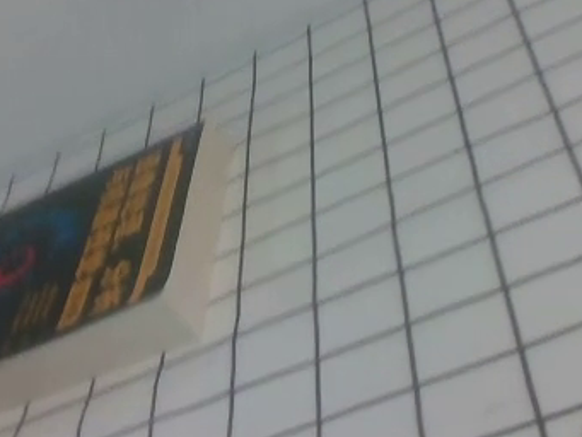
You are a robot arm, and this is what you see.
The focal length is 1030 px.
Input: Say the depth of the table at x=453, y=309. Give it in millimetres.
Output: Roughly 460 millimetres from the viewpoint.
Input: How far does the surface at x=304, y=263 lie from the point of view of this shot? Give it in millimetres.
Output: The depth is 547 millimetres.
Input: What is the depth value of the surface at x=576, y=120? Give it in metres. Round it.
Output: About 0.51 metres from the camera.
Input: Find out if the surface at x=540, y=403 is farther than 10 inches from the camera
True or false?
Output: true
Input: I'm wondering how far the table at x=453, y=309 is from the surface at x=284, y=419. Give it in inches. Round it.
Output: Close to 4 inches.
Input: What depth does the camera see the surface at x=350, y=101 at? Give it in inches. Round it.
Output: It's roughly 26 inches from the lens.
